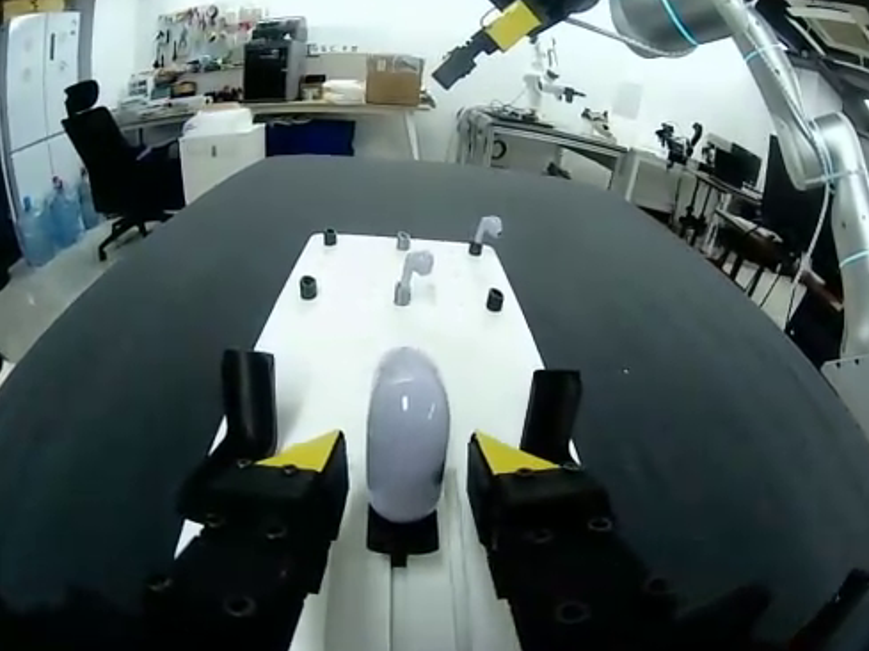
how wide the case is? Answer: Approximately 0.023m.
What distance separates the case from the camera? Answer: Approximately 0.098m.
